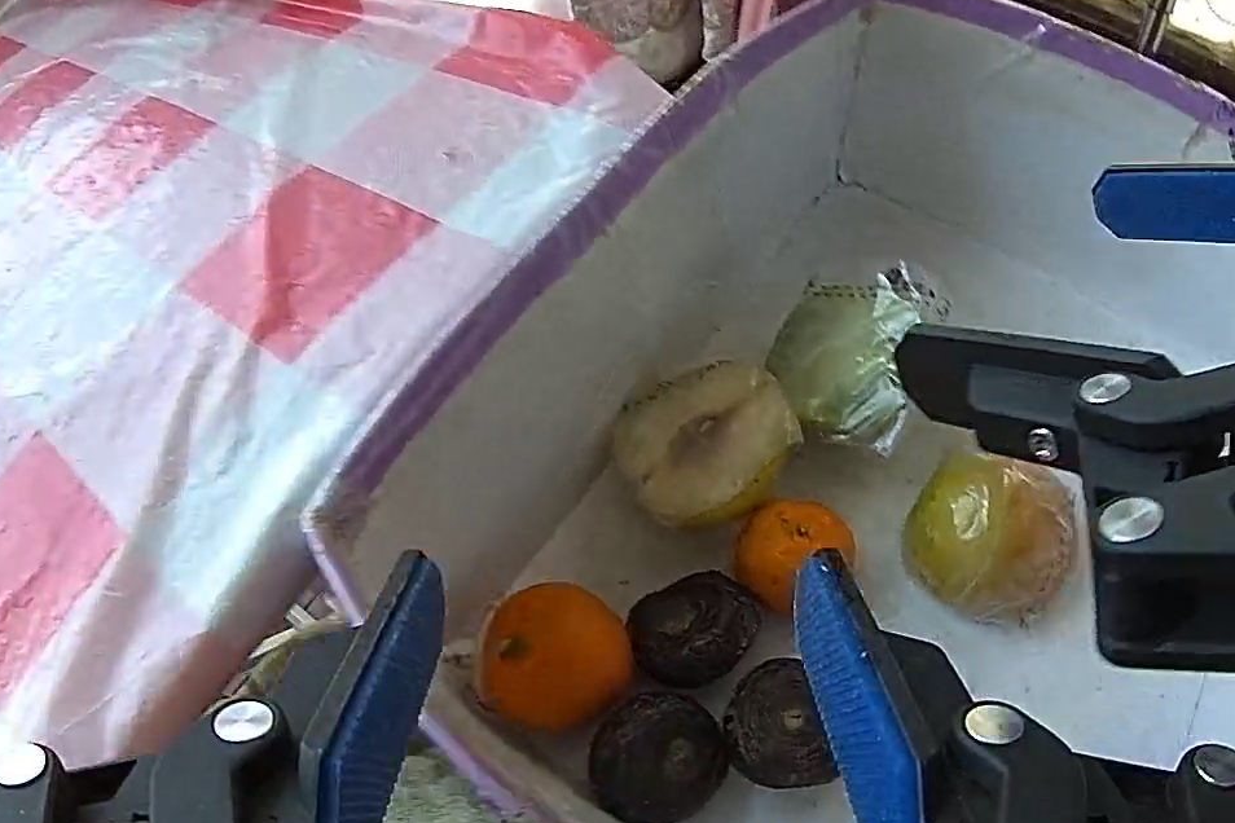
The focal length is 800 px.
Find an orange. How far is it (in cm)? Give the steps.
Position in the image: (553, 648)
Endpoints: (477, 656), (632, 656)
Size in pixels = 632 − 477 = 155 px
Actual size ≈ 4.4 cm
Distance from the camera = focal length × actual size / size in pixels = 800 × 4.4 / 155 = 22.7 cm
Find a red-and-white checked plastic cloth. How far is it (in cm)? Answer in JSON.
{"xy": [14, 234], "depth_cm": 21.9}
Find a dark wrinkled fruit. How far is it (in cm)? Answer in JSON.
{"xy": [662, 755], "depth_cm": 20.0}
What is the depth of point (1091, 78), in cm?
26.8
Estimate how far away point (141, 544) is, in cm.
15.1
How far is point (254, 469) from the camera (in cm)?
16.3
